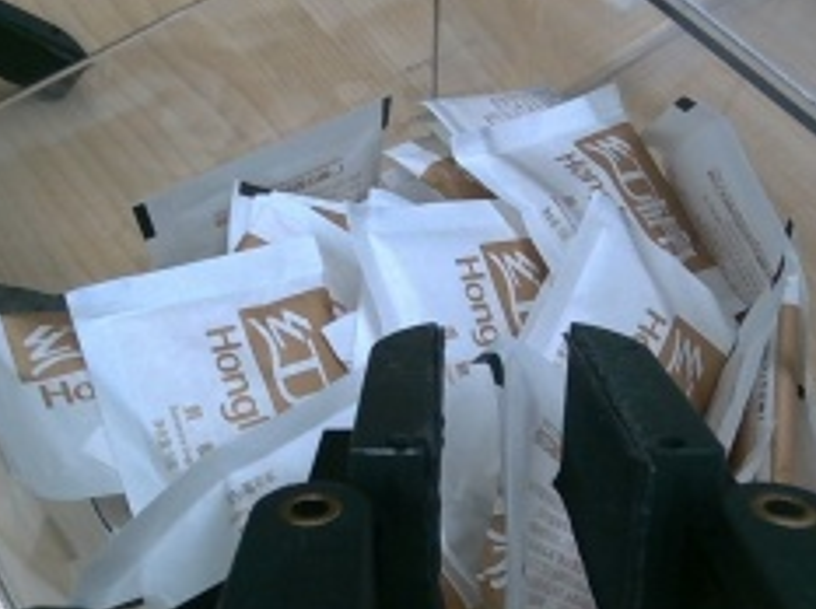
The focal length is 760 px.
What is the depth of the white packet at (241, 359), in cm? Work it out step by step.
Real span: about 4.2 cm
Endpoints: (101, 401), (319, 336)
Apparent span = sqrt((319 - 101)^2 + (401 - 336)^2) = 227 px
Depth = focal length * real span / apparent span = 760 * 4.2 / 227 = 14.1 cm
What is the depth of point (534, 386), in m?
0.12
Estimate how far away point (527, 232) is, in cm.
16.6
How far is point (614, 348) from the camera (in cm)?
9.5
